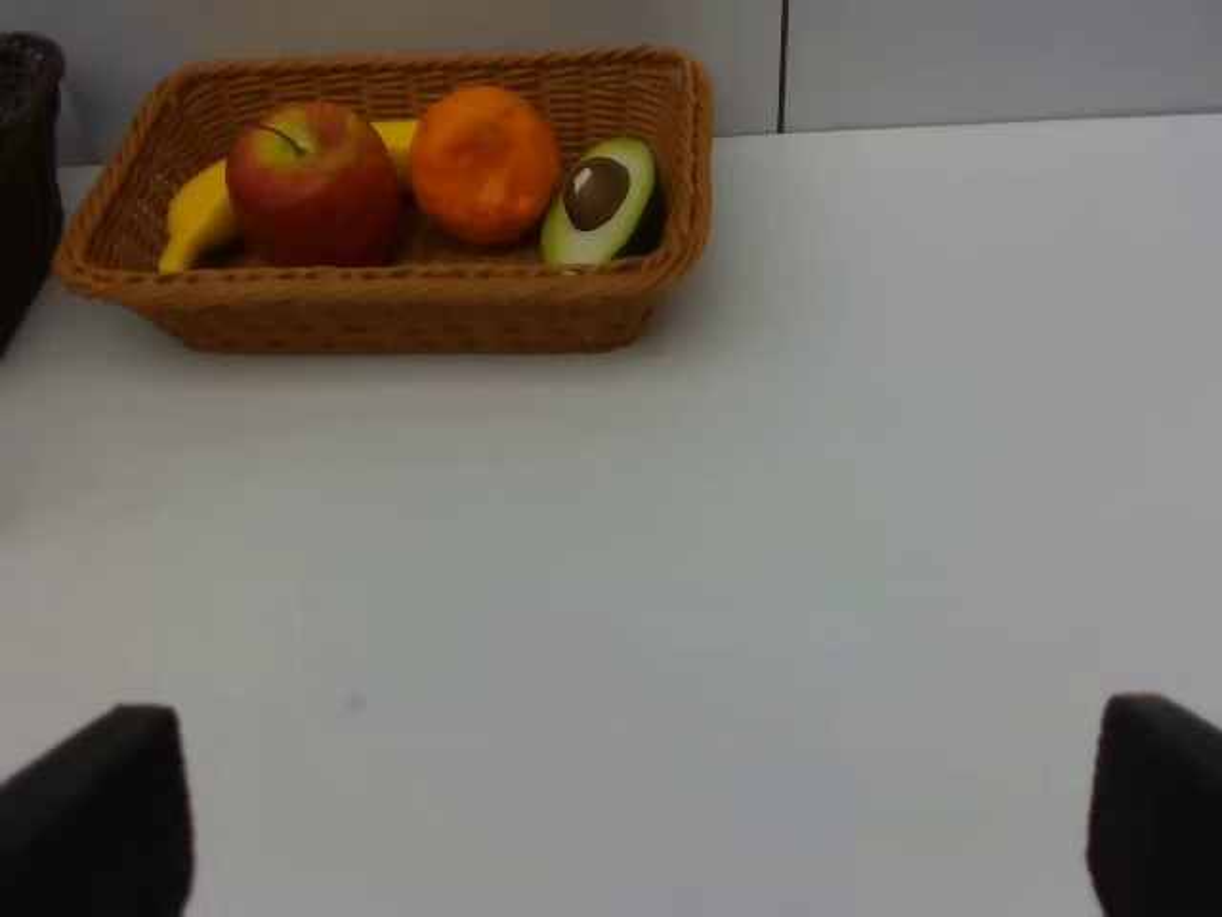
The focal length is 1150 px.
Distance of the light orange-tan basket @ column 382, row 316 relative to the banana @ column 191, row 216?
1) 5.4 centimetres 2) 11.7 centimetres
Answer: 2)
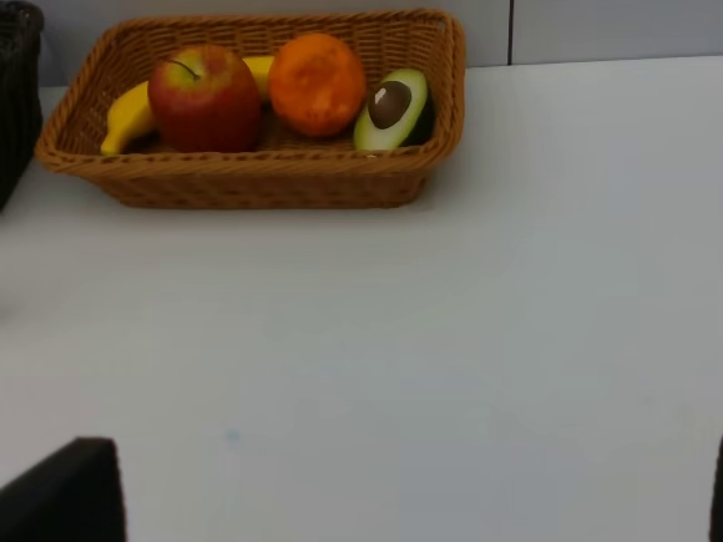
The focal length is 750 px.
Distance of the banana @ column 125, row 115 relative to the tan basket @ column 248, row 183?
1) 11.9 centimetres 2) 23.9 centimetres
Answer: 1)
